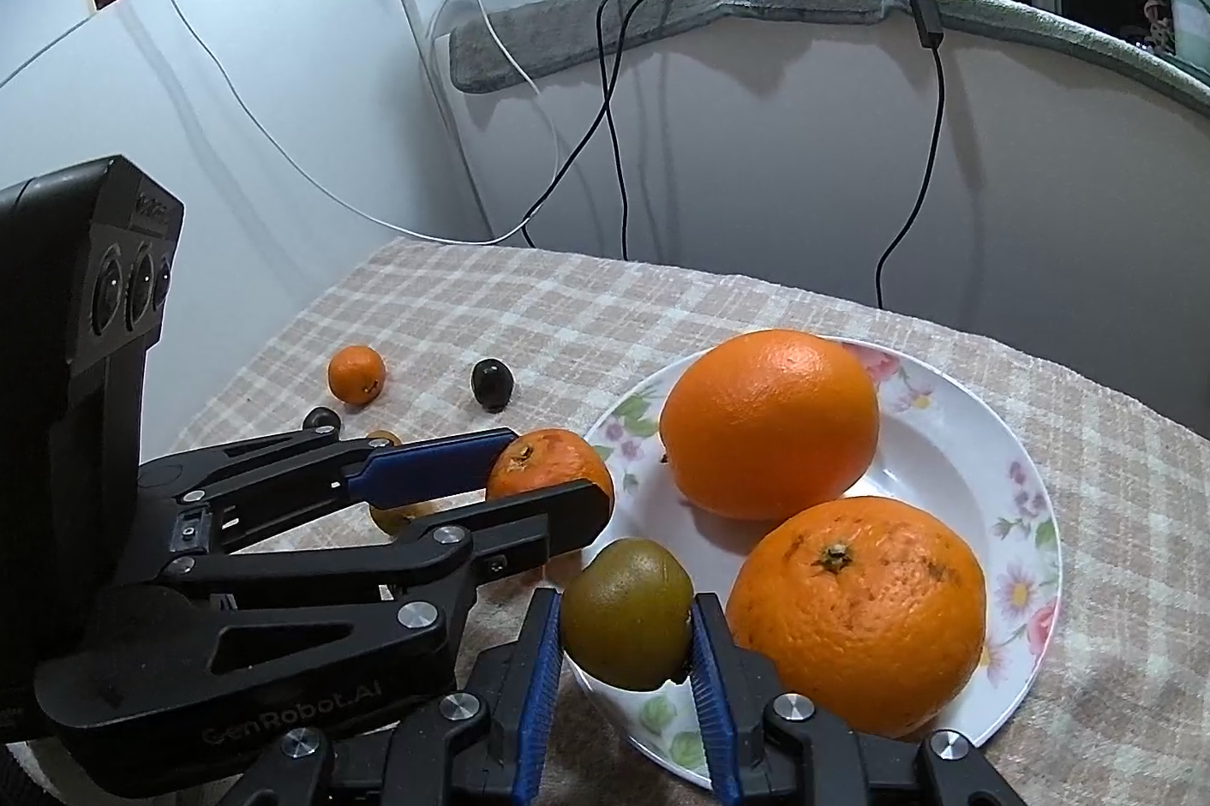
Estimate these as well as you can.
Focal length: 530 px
I'm wondering how far the round brown-green fruit at [626, 611] is from the round flowered plate at [946, 452]. Answer in meters.
approximately 0.149 metres

What gripper opening do I need for the round brown-green fruit at [626, 611], in meters?
approximately 0.027 metres

Tell me: the round flowered plate or the round brown-green fruit at [626, 611], which is nearer the camera?
the round brown-green fruit

